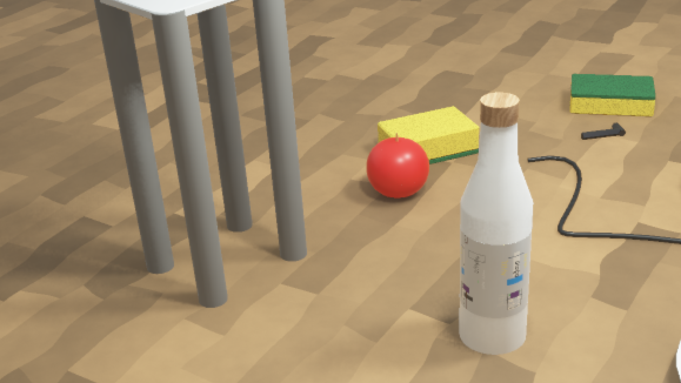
The scene depth at pixel [511, 213] is seventy-five centimetres.
The scene depth at the hex key at [605, 133] is one hundred seventeen centimetres.
In this image, the depth of the bottle at [495, 235] is roughly seventy-five centimetres.
